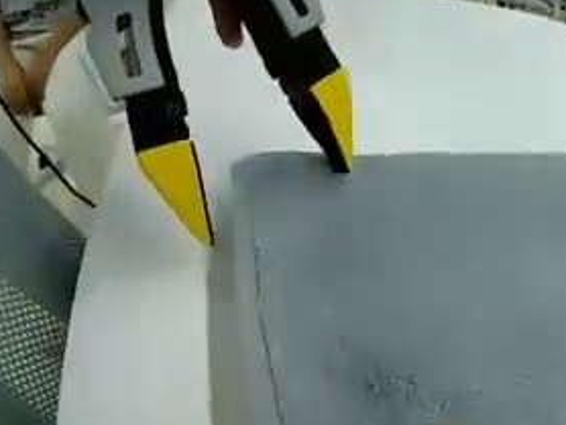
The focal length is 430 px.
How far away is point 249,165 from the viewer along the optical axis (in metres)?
0.223

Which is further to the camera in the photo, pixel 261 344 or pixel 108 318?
pixel 108 318

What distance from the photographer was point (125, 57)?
14.7cm

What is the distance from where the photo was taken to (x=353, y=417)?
127 millimetres

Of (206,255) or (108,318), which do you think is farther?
(206,255)

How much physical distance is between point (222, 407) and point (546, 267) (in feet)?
0.531

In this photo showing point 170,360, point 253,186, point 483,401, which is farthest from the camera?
point 253,186

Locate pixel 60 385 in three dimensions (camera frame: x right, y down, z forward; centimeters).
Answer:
(-10.0, 7.3, 16.0)

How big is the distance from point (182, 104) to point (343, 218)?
0.088 meters

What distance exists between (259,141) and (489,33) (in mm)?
412

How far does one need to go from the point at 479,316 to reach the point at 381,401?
0.193 feet

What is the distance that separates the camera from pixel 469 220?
20.1 centimetres

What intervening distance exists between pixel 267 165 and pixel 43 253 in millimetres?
122

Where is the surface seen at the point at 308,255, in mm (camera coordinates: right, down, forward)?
(11, 18, 179)

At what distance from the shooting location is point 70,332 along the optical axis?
0.172 m

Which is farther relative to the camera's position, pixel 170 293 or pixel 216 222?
pixel 216 222

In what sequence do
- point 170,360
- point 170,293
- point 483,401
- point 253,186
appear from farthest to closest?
point 253,186 > point 170,293 > point 170,360 > point 483,401

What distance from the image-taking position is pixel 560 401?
130 mm

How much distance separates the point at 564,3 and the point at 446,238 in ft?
11.938

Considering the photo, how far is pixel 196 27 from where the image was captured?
446 millimetres

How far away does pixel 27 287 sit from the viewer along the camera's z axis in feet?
0.557

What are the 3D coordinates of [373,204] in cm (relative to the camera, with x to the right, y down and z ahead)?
(4.3, -0.4, 20.5)

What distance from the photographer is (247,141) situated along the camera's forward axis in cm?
27.5
